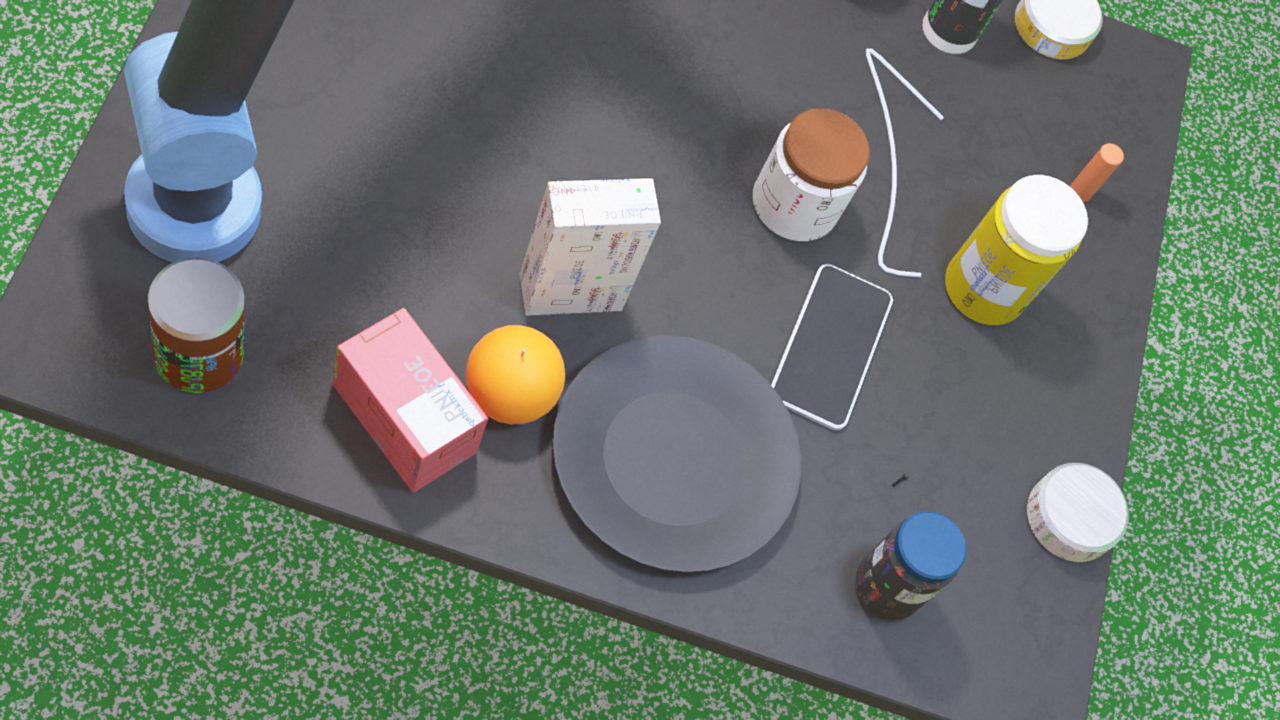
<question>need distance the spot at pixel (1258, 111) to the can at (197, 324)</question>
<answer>~6.8 feet</answer>
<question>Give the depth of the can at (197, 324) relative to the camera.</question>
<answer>~4.6 feet</answer>
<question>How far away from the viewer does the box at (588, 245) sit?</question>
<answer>~4.8 feet</answer>
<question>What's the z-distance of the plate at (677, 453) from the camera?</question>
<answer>~5.1 feet</answer>
